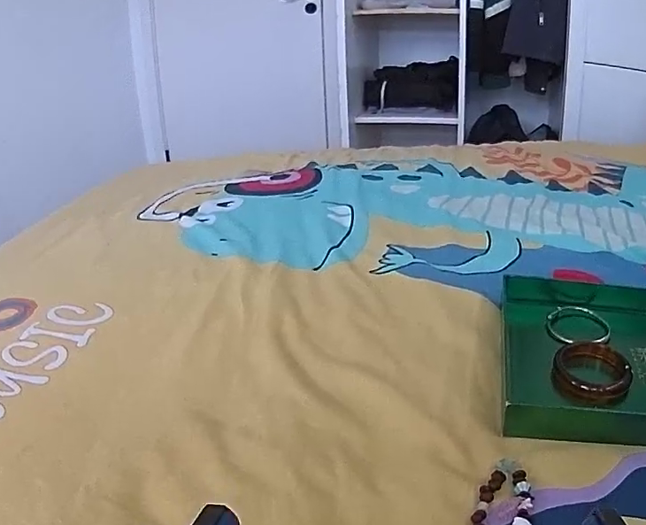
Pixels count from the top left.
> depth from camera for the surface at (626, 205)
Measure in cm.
83.4cm
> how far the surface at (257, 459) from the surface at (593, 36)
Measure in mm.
1598mm
